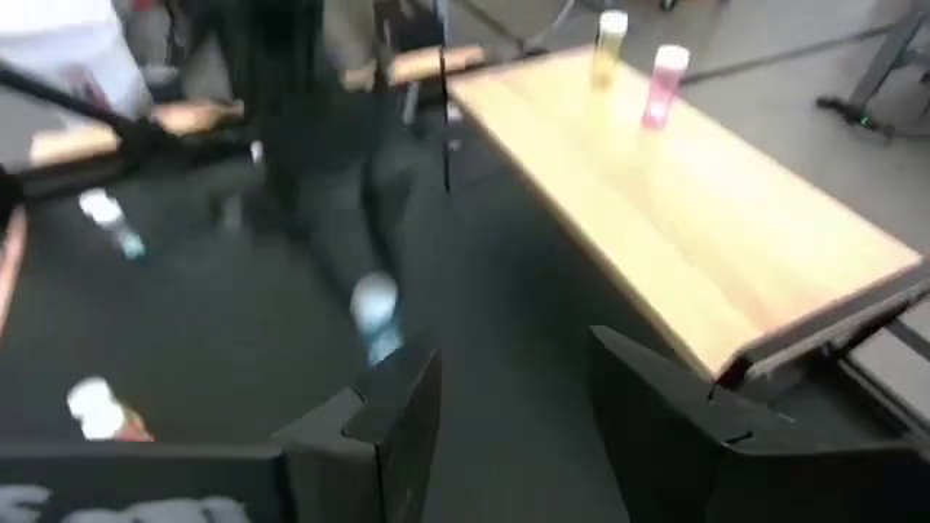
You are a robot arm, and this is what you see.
With the gripper as reference, the white cap seen at <95, 407> sits to the left.
The up/down move of the end effector in its own frame that lines it up with the white cap seen at <95, 407> is 6.5 inches down.
In the plane perpendicular to the gripper's axis, the tool must move to align with the pink bottle seen at <670, 67> by 6.4 inches right and 2.9 inches up.
Your fingertips get to the yellow white-capped bottle seen at <612, 26> if you move the hand 5.1 inches right, 4.4 inches up and 16.2 inches forward.
